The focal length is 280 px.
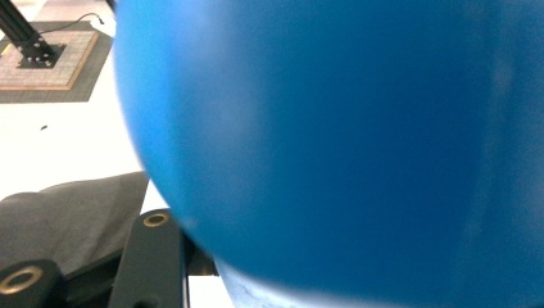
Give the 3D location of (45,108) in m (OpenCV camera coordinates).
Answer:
(-1.026, -0.211, 1.257)

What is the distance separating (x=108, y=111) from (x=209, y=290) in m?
1.251

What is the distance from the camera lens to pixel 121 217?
41.9 cm

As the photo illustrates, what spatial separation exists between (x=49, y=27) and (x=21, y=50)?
32.4 cm

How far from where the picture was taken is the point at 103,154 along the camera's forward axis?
3.677 feet

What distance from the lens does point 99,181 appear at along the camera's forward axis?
451 mm

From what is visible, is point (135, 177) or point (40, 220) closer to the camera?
point (40, 220)

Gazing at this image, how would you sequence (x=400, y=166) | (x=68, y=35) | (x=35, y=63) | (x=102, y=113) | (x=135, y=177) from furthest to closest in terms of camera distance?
(x=68, y=35), (x=35, y=63), (x=102, y=113), (x=135, y=177), (x=400, y=166)

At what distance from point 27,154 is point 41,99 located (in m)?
0.314

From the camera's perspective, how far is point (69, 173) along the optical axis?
3.513 ft

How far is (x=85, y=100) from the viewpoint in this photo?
128.3 centimetres

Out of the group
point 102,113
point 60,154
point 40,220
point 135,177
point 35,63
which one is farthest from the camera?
point 35,63

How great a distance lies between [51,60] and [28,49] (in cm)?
9.5

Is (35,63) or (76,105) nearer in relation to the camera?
(76,105)

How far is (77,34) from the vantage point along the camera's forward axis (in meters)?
1.553

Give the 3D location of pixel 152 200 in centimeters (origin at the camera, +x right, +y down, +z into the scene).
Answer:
(-12.3, 4.8, 28.7)

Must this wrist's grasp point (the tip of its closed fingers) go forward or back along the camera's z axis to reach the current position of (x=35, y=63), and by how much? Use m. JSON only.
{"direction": "forward", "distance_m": 1.302}

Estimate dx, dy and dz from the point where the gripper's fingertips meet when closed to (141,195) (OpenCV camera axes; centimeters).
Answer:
(-21.6, 5.8, 33.2)

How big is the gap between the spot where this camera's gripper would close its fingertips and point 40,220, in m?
0.434

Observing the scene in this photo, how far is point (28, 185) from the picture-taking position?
3.424 ft

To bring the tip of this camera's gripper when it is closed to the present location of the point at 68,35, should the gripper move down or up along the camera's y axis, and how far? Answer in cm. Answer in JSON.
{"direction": "up", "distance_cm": 67.7}

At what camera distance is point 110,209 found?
41.8 centimetres

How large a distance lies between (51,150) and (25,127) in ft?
0.684

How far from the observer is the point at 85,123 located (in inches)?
47.57

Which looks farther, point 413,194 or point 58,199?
point 58,199

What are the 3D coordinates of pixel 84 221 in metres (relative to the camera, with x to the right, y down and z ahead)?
(-0.271, 0.097, 0.400)

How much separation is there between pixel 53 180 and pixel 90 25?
103.1cm
